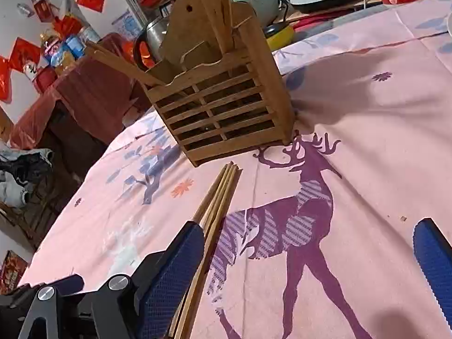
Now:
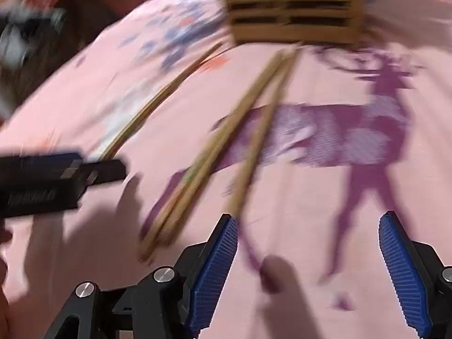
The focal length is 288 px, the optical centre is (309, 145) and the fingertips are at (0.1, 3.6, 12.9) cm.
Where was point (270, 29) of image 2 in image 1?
[216, 146]
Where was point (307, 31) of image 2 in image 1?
[246, 140]
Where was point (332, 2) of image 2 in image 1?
[255, 110]
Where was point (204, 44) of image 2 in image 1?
[172, 171]
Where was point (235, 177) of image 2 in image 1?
[211, 280]
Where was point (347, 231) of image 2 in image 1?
[293, 301]
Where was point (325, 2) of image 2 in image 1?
[250, 112]
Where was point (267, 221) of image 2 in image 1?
[237, 306]
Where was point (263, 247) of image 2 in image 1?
[238, 325]
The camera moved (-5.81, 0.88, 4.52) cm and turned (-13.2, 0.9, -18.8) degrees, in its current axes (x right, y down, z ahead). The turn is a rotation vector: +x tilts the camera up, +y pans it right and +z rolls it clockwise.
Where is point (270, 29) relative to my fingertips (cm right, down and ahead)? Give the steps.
Match in image 1: (216, 146)
Lens distortion: small
Corrected for the turn = (216, 146) rotated by (13.2, -0.9, 18.8) degrees = (223, 47)
Parallax in x = 223 − 270 = -47 px
Pixels from centre = 223 − 309 = -86 px
Depth = (focal length × move right − pixels from centre × move ahead) ÷ parallax = (288 × (-5.81) − (-86) × 4.52) ÷ (-47) = (-1673.28 − (-388.72)) ÷ (-47) = -1284.56 ÷ (-47) = 27.3 cm
Right of the camera ≈ -3.9 cm
Down from the camera ≈ -11.7 cm
From the fingertips = (right, down, depth) − fingertips = (-3.9, -11.7, 27.3) − (0.1, 3.6, 12.9) = (-4.0, -15.3, 14.4) cm
Between the fingers? no
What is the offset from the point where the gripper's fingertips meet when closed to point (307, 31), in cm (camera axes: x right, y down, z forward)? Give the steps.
Match in image 1: (246, 140)
Lens distortion: small
Corrected for the turn = (246, 140) rotated by (13.2, -0.9, 18.8) degrees = (255, 51)
Parallax in x = 255 − 307 = -52 px
Pixels from centre = 255 − 309 = -54 px
Depth = (focal length × move right − pixels from centre × move ahead) ÷ parallax = (288 × (-5.81) − (-54) × 4.52) ÷ (-52) = (-1673.28 − (-244.08)) ÷ (-52) = -1429.2 ÷ (-52) = 27.5 cm
Right of the camera ≈ -0.1 cm
Down from the camera ≈ -11.4 cm
From the fingertips = (right, down, depth) − fingertips = (-0.1, -11.4, 27.5) − (0.1, 3.6, 12.9) = (-0.2, -15.0, 14.6) cm
Between the fingers? no
